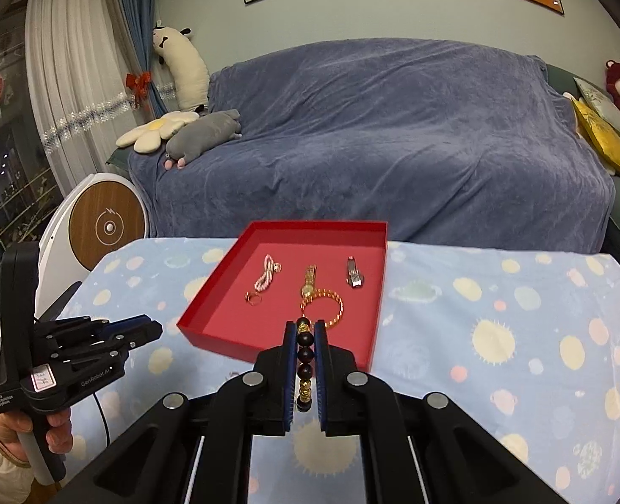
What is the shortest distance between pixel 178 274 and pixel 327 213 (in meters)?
0.575

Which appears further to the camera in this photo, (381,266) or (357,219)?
(357,219)

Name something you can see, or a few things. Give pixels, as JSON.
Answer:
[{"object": "bead bracelet", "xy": [304, 357]}]

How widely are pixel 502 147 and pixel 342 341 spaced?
91.9cm

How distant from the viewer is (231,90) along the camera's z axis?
4.445 feet

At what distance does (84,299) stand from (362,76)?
1340mm

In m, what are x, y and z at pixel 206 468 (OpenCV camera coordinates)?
(-0.023, 0.049, 0.040)

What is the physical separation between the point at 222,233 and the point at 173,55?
1498 millimetres

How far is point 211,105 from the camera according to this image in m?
1.432

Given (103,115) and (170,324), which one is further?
(103,115)

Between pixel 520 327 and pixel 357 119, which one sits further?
pixel 357 119

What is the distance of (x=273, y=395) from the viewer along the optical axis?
74mm

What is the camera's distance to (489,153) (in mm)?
695

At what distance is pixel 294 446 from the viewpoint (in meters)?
0.205

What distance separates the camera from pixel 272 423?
65mm

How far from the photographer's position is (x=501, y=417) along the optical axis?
0.567 feet

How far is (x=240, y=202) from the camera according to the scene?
1.005 m

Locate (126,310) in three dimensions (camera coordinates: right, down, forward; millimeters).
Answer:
(-351, 109, 400)
